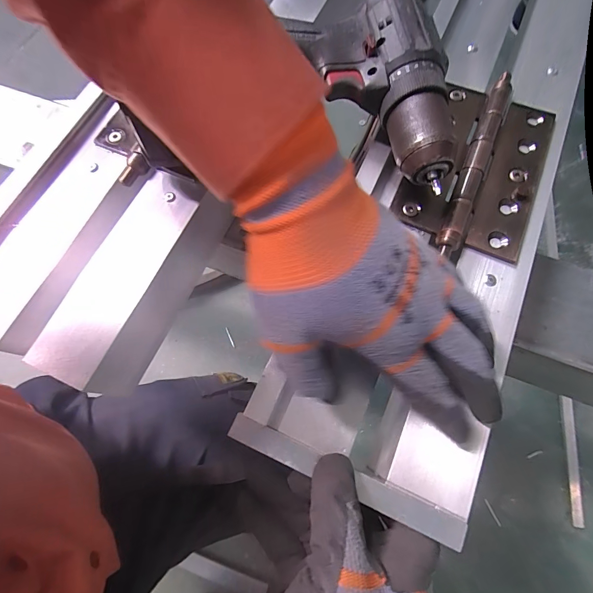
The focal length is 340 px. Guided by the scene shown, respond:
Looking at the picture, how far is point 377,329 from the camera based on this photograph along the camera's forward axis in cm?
15.8

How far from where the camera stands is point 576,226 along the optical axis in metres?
0.898

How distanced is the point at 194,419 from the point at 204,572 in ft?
1.508

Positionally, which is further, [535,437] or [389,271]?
[535,437]

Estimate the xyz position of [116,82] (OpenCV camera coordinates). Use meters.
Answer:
(-0.070, -0.084, 0.135)

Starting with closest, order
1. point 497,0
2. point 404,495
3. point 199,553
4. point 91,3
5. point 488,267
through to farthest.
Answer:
point 91,3 → point 404,495 → point 488,267 → point 497,0 → point 199,553

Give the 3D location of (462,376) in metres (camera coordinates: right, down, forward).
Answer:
(0.089, 0.043, 0.184)

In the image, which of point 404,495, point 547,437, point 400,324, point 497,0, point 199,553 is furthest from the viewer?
point 547,437

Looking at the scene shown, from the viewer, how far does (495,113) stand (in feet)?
0.938

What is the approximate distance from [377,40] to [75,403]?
490 millimetres

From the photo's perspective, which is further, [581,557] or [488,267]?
[581,557]

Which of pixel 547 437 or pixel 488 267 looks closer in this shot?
pixel 488 267

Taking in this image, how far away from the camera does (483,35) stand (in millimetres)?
338

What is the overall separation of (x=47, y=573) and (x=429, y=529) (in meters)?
0.238

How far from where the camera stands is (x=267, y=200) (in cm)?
14.6

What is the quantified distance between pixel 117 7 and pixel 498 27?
0.377 m

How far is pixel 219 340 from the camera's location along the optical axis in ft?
2.663

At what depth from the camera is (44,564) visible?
8.52 inches

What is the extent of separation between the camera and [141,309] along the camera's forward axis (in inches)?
9.89

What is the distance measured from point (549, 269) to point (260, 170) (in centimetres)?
31.1

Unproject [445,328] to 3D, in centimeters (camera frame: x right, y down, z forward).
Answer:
(7.6, 1.7, 17.7)

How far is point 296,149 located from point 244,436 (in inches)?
6.53

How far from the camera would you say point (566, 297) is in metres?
0.316
